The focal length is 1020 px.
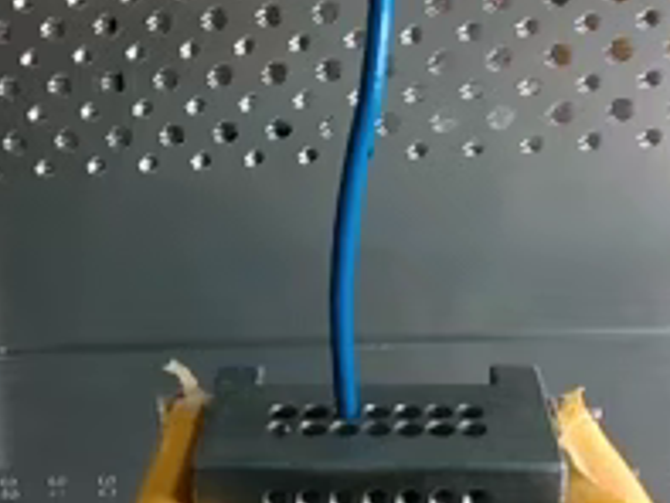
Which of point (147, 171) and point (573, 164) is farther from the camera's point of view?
point (147, 171)

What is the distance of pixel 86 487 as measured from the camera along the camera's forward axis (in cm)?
40.2

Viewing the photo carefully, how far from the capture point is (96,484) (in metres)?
0.402

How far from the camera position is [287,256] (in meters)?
0.378

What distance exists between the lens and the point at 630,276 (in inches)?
14.21

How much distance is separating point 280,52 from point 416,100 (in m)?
0.051

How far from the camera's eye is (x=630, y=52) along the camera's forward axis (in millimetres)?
353

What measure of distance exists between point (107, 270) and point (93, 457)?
0.075 meters

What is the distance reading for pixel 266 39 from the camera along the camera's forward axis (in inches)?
14.49

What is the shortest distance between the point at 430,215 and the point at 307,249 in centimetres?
4.7

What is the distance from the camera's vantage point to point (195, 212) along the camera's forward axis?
0.381m

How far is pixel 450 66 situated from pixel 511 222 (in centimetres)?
5.9

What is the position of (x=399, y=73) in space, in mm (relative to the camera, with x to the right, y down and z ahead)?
(23, -63, 363)

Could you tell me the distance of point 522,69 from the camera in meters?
0.357

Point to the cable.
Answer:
[358,154]

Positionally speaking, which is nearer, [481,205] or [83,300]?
[481,205]

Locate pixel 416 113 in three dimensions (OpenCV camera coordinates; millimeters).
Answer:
(29, -49, 364)
